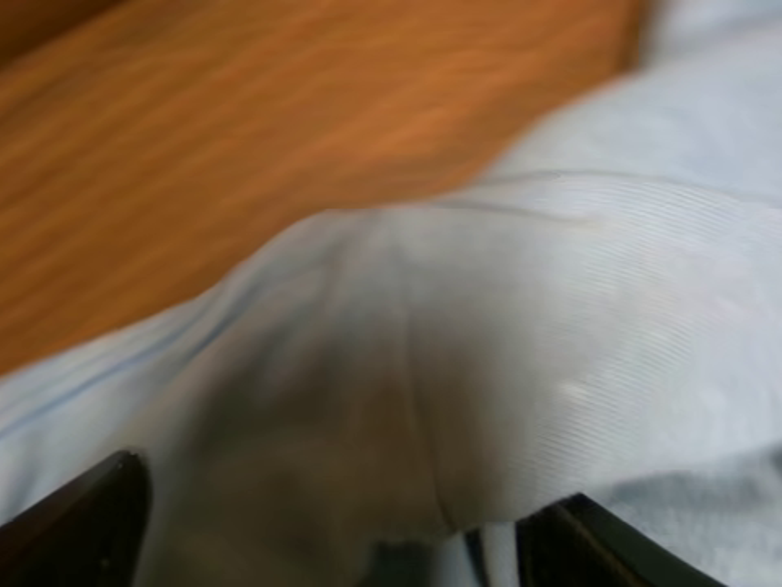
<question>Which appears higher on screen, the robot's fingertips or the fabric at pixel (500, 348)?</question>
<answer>the fabric at pixel (500, 348)</answer>
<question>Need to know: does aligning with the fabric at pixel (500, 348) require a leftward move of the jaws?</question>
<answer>no</answer>
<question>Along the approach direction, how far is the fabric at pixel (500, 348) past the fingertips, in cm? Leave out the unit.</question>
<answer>2.3</answer>
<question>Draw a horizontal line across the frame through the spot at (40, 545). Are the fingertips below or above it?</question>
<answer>above</answer>
